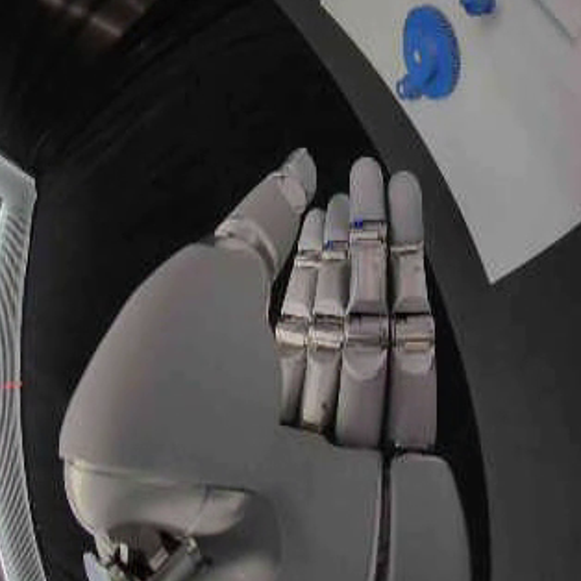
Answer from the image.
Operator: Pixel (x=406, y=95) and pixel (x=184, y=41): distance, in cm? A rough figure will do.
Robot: 156 centimeters or so.
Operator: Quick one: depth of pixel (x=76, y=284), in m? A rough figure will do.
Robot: Looks like 0.87 meters.
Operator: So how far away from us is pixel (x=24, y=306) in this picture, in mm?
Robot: Roughly 872 millimeters from the viewpoint.
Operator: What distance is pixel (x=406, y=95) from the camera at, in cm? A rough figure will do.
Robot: 20 centimeters.
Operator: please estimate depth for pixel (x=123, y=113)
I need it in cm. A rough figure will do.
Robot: Close to 106 centimeters.
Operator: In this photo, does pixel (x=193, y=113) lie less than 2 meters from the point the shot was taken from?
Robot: yes
